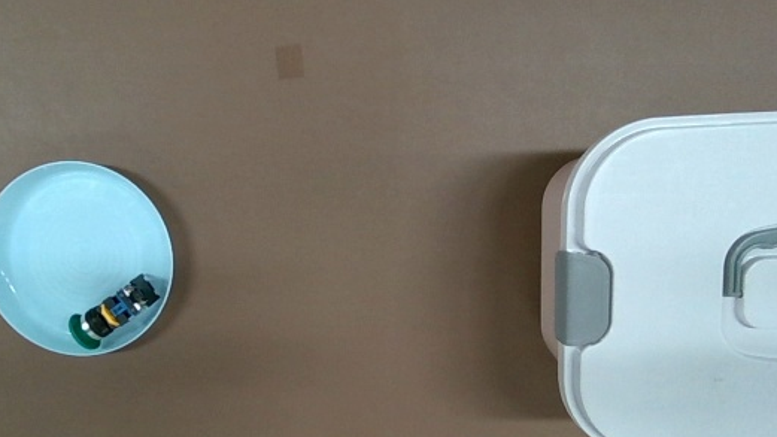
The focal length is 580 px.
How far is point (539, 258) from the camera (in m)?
0.543
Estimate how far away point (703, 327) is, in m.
0.396
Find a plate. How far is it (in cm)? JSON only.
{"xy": [70, 230], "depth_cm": 55.4}
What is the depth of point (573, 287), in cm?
39.2
